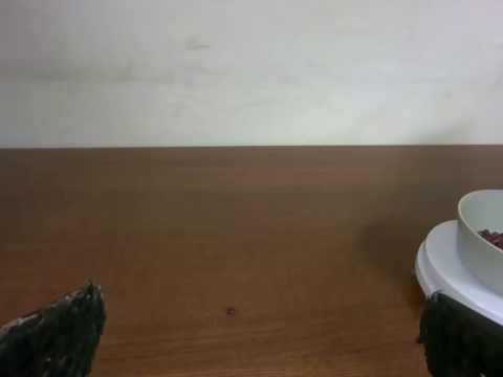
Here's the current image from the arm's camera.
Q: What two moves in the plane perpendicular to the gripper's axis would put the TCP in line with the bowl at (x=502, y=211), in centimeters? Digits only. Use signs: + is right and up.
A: (23.3, -9.5)
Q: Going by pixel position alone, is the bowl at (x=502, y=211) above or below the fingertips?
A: above
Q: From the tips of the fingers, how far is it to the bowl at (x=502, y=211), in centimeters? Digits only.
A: 33.6
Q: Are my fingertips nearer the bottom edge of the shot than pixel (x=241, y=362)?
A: no
